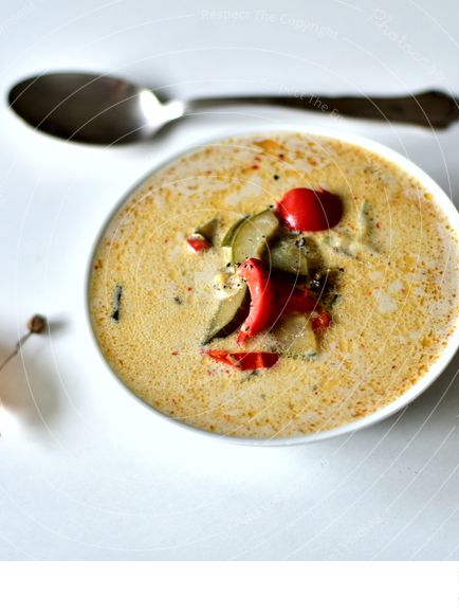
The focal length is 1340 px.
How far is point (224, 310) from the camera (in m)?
0.503
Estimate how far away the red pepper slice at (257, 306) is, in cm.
49.9
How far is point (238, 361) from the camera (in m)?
0.500
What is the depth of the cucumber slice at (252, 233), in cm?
51.2
